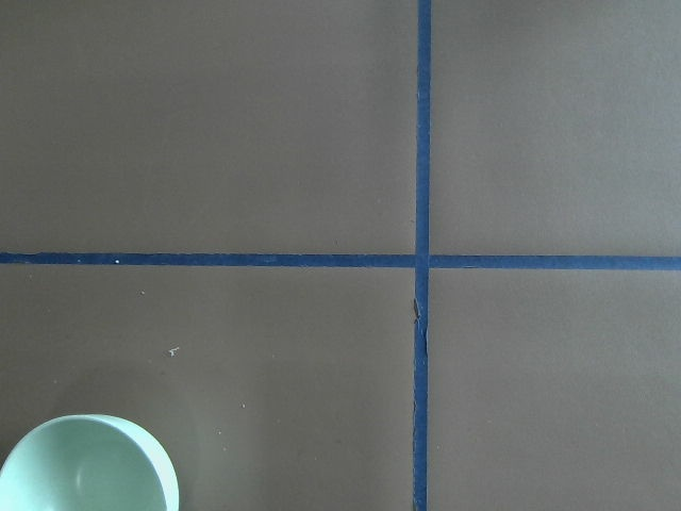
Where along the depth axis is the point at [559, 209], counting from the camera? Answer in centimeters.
Around 36.8cm.

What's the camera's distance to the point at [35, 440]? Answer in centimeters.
35.3cm, roughly.

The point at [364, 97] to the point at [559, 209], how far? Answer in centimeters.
Roughly 17.3cm.

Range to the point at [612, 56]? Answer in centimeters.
Looks like 37.0cm.

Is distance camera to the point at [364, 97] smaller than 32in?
Yes

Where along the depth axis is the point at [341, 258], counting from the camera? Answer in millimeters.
Estimated at 388mm.

